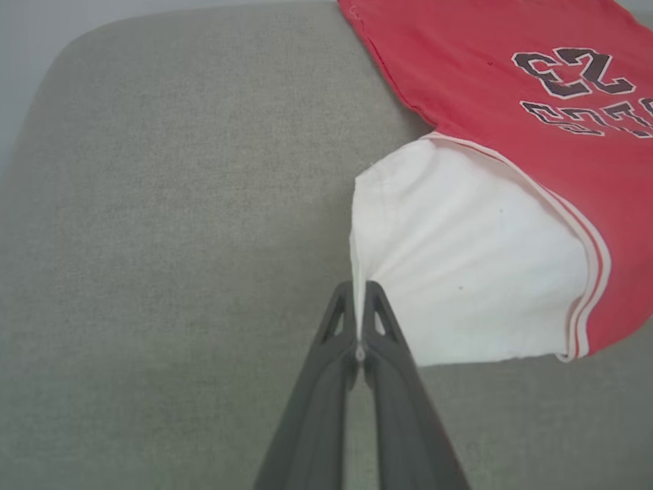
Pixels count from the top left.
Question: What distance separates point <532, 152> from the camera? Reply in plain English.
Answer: I'd say 20.8 centimetres.

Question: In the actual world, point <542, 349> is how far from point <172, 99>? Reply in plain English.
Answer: Straight line: 33.9 centimetres.

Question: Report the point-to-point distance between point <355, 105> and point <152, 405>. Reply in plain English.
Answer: Around 25.4 centimetres.

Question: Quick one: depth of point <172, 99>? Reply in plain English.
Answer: About 30.1 centimetres from the camera.

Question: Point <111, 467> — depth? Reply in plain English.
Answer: I'd say 19.7 centimetres.

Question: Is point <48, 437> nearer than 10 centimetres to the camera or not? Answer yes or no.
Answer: No.

